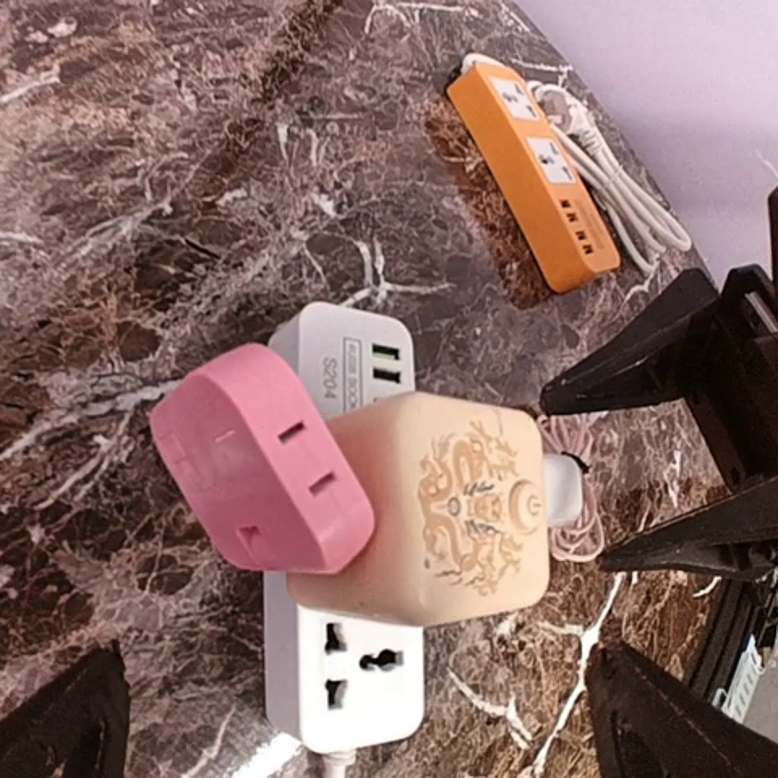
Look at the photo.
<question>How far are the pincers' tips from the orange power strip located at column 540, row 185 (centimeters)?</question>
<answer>I estimate 29.6 cm.</answer>
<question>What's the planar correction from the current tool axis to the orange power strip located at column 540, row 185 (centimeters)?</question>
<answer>Shift 10.8 cm right and 7.6 cm up.</answer>
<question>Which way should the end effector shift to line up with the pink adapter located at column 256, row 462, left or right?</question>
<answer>Left.</answer>
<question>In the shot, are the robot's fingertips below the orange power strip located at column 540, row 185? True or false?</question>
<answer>True.</answer>
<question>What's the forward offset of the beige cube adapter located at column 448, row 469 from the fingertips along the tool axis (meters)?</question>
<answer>0.049 m or so.</answer>
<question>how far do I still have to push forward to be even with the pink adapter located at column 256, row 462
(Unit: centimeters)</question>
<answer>I'd say 3.7 cm.</answer>
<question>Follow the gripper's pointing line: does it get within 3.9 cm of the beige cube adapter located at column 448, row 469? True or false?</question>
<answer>True</answer>
